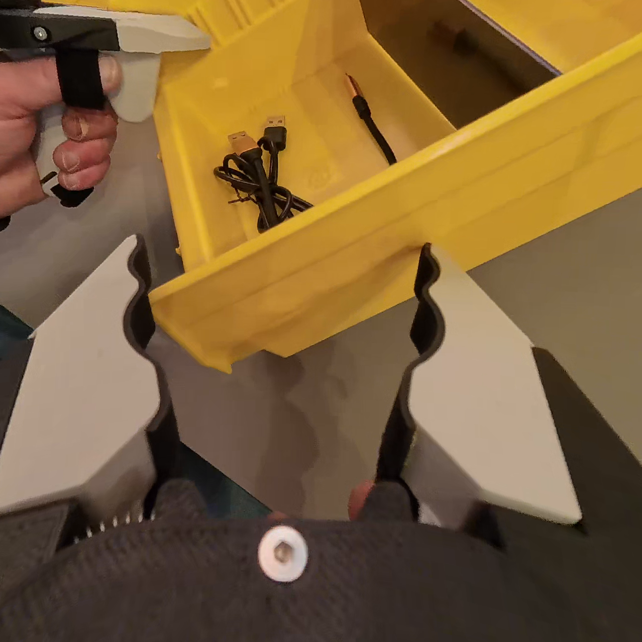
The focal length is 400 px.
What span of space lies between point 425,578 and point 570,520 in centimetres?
2.6

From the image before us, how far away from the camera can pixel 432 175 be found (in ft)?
0.374

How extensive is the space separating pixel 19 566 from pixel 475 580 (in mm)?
56

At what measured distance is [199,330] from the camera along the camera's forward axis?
0.475ft

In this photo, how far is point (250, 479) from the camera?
216 millimetres

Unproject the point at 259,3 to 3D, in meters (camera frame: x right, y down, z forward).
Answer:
(-0.037, -0.194, 0.223)

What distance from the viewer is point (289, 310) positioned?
0.153 metres

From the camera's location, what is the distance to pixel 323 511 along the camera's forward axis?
20.3cm

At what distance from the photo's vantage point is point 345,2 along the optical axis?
0.236m

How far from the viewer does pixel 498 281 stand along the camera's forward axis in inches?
8.97

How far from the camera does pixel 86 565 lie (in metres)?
0.049

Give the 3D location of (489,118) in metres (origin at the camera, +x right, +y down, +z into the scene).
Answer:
(0.044, -0.054, 0.106)

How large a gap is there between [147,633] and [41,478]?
2.9 cm

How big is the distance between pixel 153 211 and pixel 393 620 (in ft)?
1.047

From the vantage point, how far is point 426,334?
10.7 cm

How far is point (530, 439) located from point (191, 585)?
5.7 cm

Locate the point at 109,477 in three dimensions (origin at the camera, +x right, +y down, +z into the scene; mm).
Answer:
(-33, 24, 63)
